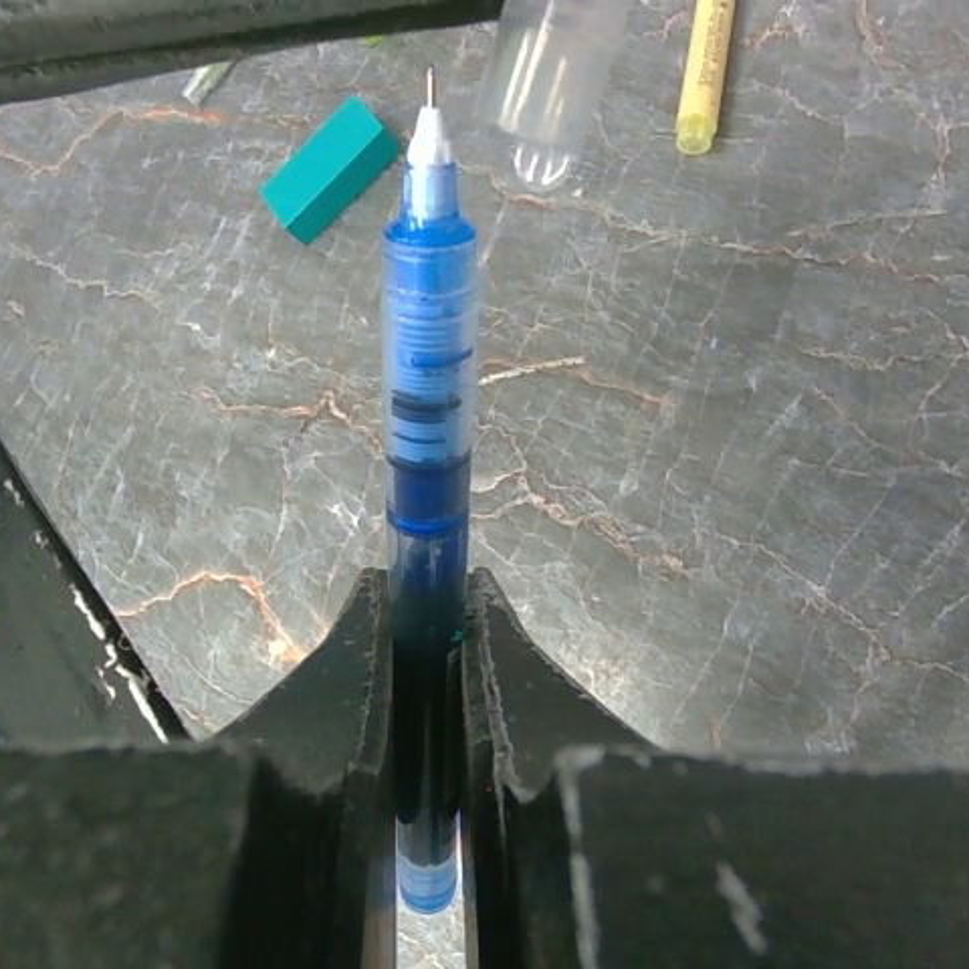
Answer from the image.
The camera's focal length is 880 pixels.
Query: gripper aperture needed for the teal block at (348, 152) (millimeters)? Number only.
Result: 28
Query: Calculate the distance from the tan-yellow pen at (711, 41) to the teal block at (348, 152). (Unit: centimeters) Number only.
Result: 12.3
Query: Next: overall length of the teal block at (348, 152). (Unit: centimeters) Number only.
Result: 4.9
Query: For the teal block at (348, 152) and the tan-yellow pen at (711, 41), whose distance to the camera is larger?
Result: teal block
